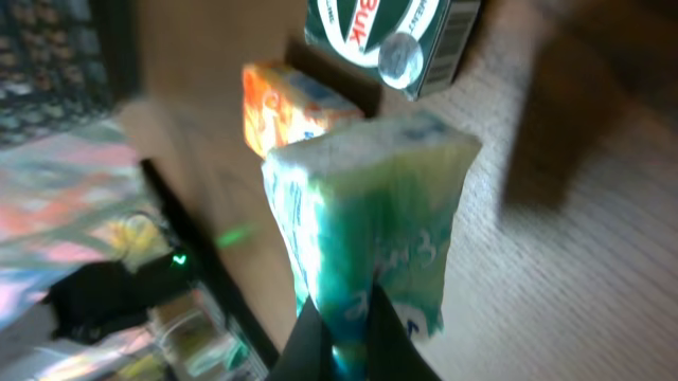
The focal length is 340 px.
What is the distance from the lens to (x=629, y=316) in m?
0.112

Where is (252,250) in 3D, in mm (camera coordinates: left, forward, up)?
(85, 351, -63)

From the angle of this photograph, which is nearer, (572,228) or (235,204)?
(572,228)

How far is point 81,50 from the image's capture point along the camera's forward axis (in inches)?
14.32

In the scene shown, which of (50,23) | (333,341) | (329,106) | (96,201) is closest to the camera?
(333,341)

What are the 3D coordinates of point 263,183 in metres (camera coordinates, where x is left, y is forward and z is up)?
(0.059, 0.281, 0.004)

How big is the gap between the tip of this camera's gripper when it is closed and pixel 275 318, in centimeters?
30.2

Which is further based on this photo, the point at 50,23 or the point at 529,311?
the point at 50,23

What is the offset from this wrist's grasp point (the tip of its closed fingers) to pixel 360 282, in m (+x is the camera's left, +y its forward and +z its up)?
(-0.005, -0.022, 0.015)

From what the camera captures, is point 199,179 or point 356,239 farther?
point 199,179

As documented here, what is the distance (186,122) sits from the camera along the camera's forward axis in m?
0.366

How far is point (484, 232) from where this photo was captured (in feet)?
0.467

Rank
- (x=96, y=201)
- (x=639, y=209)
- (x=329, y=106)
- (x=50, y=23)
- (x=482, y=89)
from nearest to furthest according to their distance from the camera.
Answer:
(x=639, y=209) < (x=482, y=89) < (x=329, y=106) < (x=50, y=23) < (x=96, y=201)

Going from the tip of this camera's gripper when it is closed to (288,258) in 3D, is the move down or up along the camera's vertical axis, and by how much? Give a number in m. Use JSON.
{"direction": "down", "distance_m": 0.025}

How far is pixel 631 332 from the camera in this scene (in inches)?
4.47

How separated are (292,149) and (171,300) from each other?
0.446 meters

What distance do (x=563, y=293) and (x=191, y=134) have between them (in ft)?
1.171

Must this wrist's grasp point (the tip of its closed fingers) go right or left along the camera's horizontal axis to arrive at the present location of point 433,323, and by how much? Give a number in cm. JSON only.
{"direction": "right", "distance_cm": 3.0}

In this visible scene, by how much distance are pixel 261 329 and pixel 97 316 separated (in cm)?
18.3

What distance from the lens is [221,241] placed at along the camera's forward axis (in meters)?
0.421

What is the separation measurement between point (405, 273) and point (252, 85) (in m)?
0.138

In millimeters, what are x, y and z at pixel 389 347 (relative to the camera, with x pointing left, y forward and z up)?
(-10, 62, -29)

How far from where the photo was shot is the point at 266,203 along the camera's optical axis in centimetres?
28.8

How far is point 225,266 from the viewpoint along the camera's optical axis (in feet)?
1.473

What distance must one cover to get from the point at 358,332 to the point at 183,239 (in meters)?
0.470

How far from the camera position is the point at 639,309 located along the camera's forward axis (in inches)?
4.32

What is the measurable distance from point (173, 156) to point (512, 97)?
1.419ft
